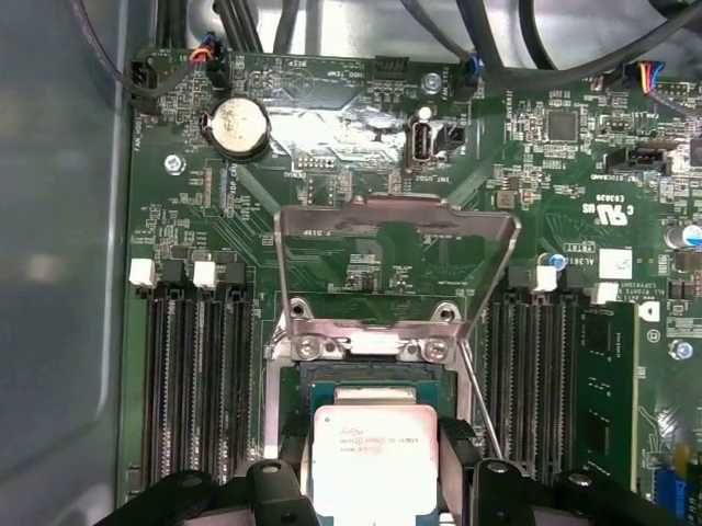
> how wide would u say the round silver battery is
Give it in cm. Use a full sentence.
The round silver battery has a width of 2.4 centimeters.
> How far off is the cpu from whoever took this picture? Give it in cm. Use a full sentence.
From the viewpoint of this photo, the cpu is 14.9 centimeters away.
